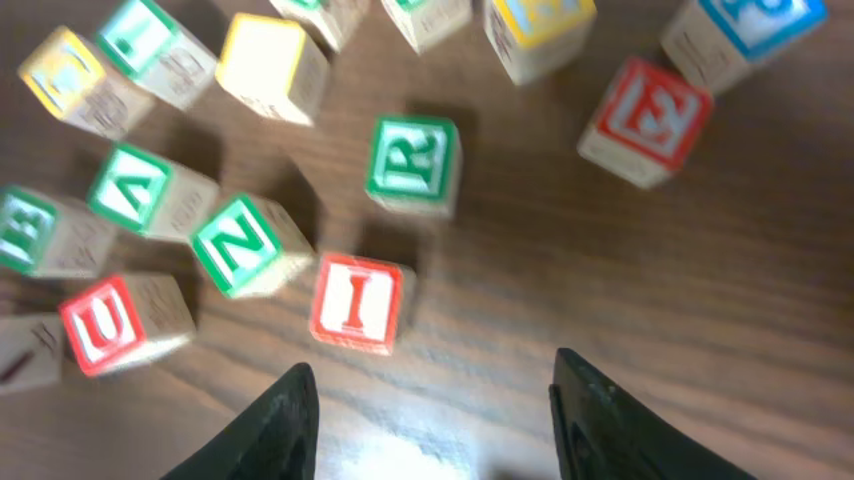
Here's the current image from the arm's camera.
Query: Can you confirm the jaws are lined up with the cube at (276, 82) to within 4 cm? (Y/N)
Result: N
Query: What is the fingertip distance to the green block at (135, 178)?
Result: approx. 15.0 cm
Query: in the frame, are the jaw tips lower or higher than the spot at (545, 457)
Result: higher
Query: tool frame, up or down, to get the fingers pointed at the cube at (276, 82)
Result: up
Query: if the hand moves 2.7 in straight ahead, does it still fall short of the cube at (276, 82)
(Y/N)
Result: Y
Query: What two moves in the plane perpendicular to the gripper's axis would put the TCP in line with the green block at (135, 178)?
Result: 11.5 cm to the left, 2.2 cm up
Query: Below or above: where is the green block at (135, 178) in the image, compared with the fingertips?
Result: above
